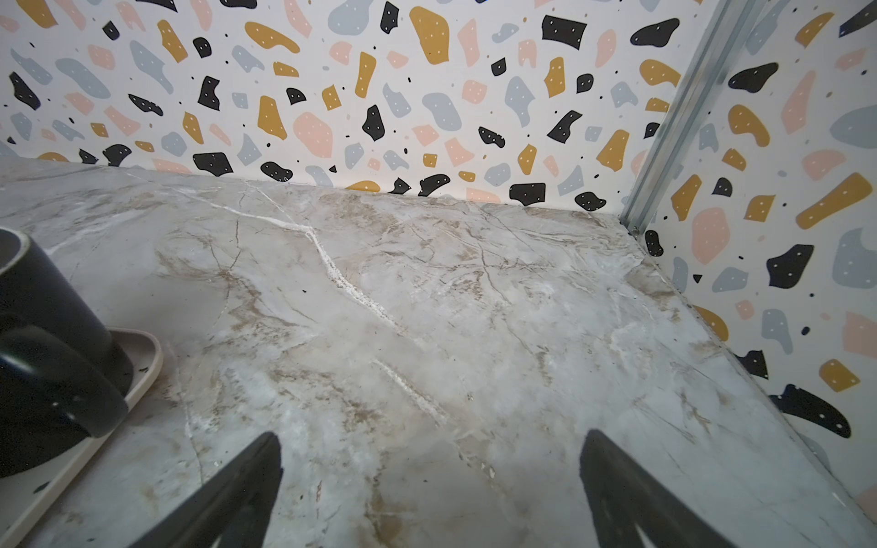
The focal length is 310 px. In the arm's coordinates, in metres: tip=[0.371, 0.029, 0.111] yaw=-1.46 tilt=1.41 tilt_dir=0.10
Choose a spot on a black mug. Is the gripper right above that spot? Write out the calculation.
Black mug: pixel (65, 366)
Where the gripper would land: below the picture
Offset right in the picture: about -0.160 m
Offset up in the picture: about 0.043 m
Picture right, in the arm's axes = (cos(yaw), sin(yaw)) = (cos(-1.46), sin(-1.46)) = (0.111, -0.994)
Picture up, in the arm's axes = (-sin(yaw), cos(yaw)) = (0.994, 0.111)
Move = offset right * picture right + offset up * picture up = -0.160 * (0.111, -0.994) + 0.043 * (0.994, 0.111) = (0.025, 0.164) m
New position = tip + move = (0.371, 0.029) + (0.025, 0.164) = (0.396, 0.193) m
Length of the move = sqrt(0.025^2 + 0.164^2) = 0.166 m
Lined up (within 0.02 m)? 0.166 >= 0.02, so no
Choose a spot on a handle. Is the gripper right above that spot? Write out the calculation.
Handle: pixel (83, 387)
Where the gripper would land: below the picture
Offset right in the picture: about -0.158 m
Offset up in the picture: about 0.042 m
Picture right, in the arm's axes = (cos(yaw), sin(yaw)) = (cos(-1.46), sin(-1.46)) = (0.111, -0.994)
Picture up, in the arm's axes = (-sin(yaw), cos(yaw)) = (0.994, 0.111)
Move = offset right * picture right + offset up * picture up = -0.158 * (0.111, -0.994) + 0.042 * (0.994, 0.111) = (0.024, 0.162) m
New position = tip + move = (0.371, 0.029) + (0.024, 0.162) = (0.395, 0.191) m
Length of the move = sqrt(0.024^2 + 0.162^2) = 0.164 m
Lined up (within 0.02 m)? 0.164 >= 0.02, so no
